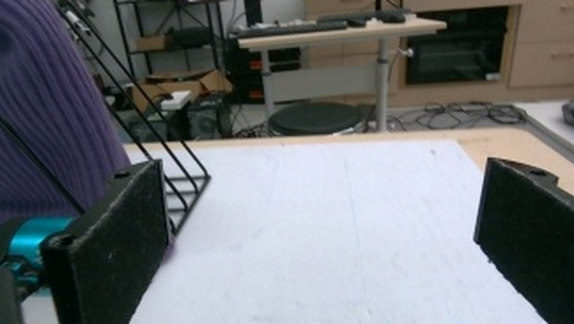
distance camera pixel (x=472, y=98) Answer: approx. 2.65 m
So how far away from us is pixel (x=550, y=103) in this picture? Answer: approx. 2.48 m
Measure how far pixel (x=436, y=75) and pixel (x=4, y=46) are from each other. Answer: approx. 2.76 m
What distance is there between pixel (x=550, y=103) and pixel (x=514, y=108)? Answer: approx. 0.22 m
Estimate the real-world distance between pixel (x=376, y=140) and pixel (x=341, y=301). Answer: approx. 0.28 m
